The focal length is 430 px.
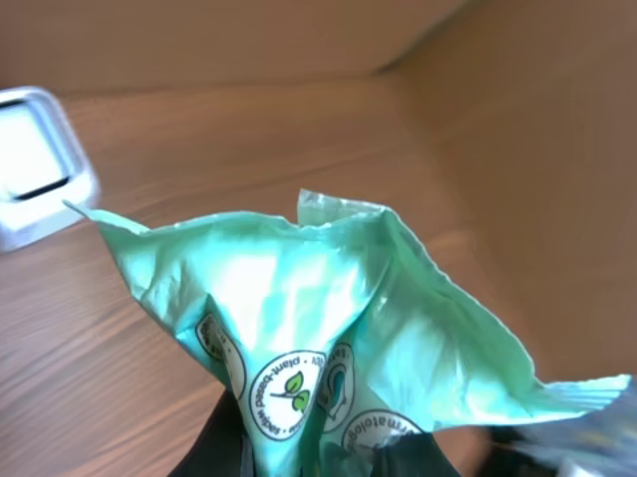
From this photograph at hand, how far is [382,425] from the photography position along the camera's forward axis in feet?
0.219

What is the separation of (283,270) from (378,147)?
2.804ft

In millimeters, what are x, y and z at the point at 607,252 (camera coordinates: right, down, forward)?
(560, 27, 846)

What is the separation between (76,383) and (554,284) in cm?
91.2

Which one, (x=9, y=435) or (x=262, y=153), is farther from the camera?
(x=262, y=153)

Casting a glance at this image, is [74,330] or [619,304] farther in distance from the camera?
[619,304]

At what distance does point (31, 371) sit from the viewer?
1.287 ft

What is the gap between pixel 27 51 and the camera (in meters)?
0.410

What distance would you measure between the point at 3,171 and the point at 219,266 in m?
0.397

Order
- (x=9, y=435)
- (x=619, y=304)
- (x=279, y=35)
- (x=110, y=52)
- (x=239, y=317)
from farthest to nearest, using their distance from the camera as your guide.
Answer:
(x=619, y=304) > (x=279, y=35) > (x=110, y=52) > (x=9, y=435) > (x=239, y=317)

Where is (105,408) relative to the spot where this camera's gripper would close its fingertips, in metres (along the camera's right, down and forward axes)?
(-0.209, 0.137, 0.326)

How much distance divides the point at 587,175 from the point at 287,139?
22.52 inches

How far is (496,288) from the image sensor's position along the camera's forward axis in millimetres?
1011

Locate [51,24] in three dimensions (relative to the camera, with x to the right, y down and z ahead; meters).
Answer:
(-0.252, -0.202, 0.395)

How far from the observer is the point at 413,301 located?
0.078m

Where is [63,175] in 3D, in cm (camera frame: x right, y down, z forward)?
(-24.5, -6.0, 40.4)

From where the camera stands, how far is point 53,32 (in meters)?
0.405

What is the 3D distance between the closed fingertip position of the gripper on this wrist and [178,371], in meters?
0.430

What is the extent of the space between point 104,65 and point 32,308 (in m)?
0.279

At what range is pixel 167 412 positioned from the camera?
0.457 m

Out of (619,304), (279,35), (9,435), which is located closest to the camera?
(9,435)

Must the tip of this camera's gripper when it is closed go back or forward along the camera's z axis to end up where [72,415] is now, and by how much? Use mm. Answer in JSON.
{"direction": "forward", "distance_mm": 306}

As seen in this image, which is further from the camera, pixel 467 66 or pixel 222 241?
pixel 467 66

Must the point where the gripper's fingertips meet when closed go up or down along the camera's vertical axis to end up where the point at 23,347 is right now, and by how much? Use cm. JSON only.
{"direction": "down", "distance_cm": 6.9}

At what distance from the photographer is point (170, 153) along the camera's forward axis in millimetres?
571

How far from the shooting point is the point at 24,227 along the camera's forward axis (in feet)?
1.243

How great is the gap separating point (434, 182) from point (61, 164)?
0.785 meters
